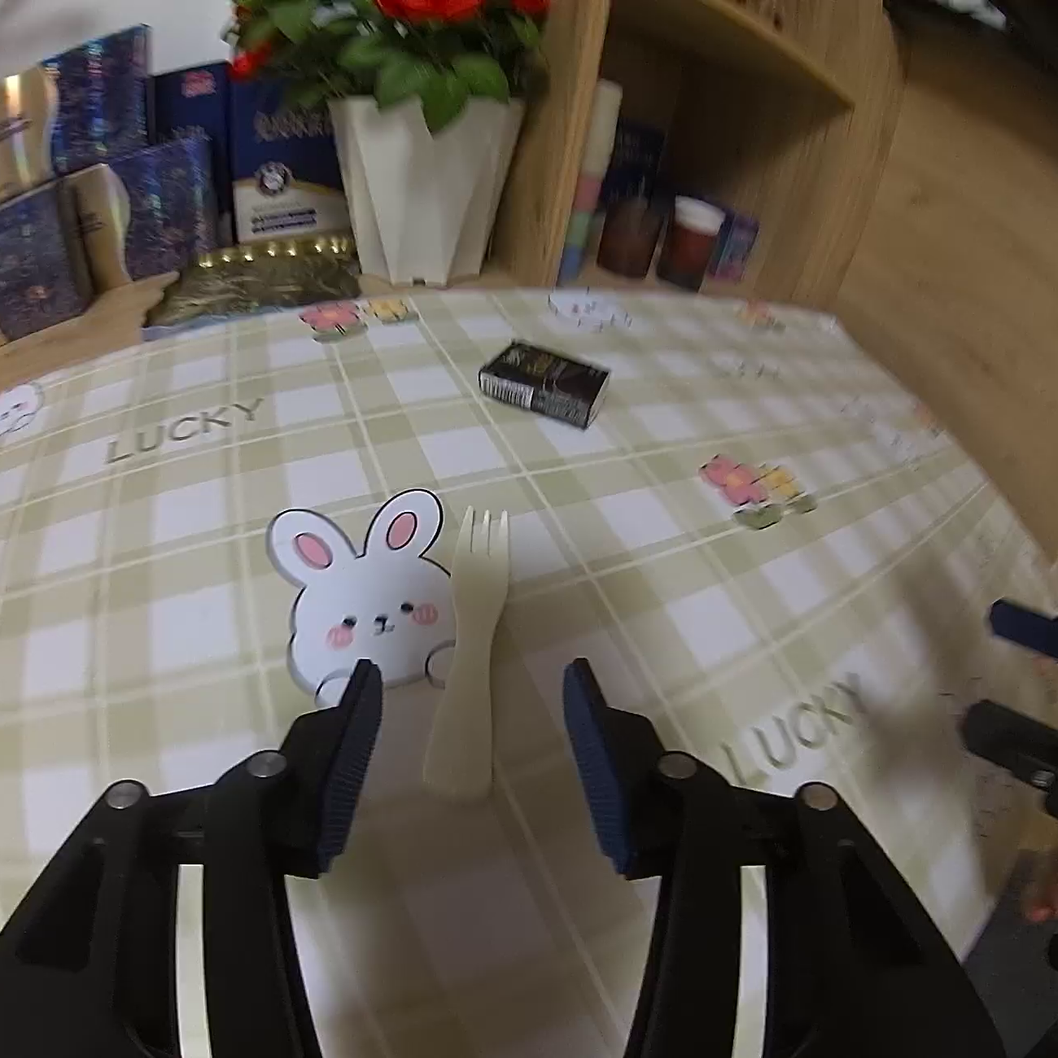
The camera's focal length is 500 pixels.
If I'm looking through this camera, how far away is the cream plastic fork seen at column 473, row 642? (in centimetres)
Around 17.3 centimetres.
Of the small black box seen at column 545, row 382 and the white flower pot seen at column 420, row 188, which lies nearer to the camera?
The small black box.
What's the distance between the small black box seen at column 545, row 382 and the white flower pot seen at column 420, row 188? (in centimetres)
Around 23.7 centimetres.
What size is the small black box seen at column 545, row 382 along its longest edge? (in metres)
Around 0.064 metres.
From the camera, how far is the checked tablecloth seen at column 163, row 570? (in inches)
Around 6.9 inches.
